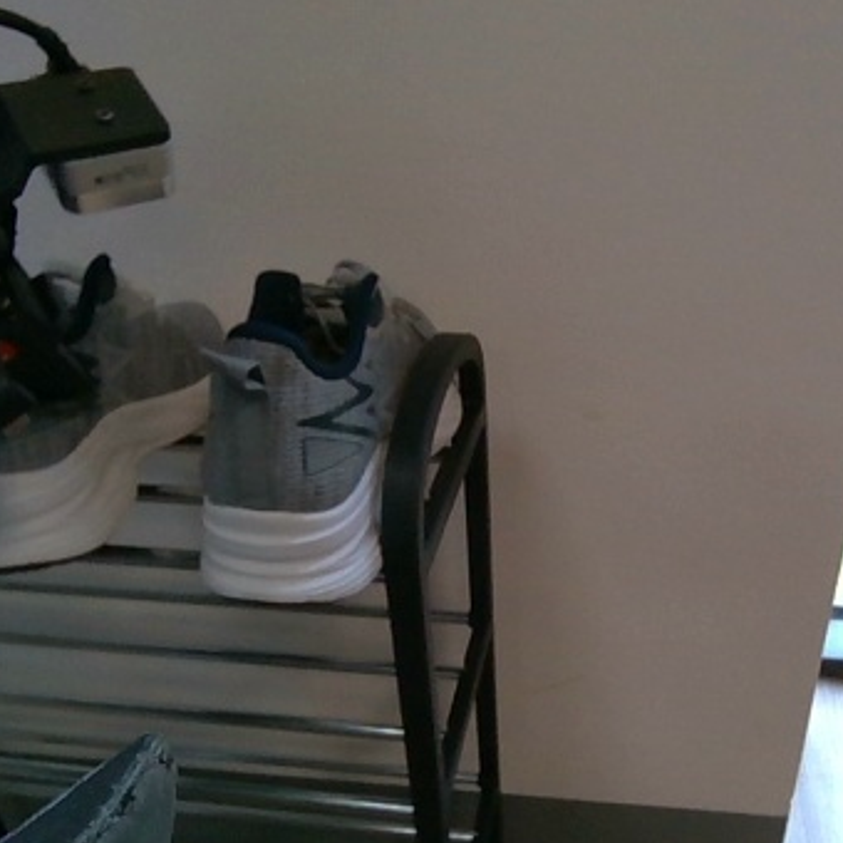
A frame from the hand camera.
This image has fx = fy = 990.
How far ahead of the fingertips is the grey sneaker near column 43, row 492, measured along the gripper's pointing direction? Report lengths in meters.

I'd say 0.294 meters.

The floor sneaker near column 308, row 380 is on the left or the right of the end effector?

Left, that's it.

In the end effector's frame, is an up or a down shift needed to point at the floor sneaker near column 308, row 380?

The gripper should go down.

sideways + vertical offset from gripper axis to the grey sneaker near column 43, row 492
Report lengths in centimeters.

Shift 20.3 centimeters left and 11.8 centimeters down.

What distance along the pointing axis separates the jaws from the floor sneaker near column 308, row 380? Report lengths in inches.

Approximately 11.4 inches.

